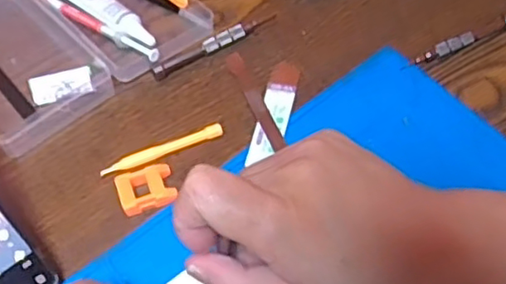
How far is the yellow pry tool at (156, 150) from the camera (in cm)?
40.1
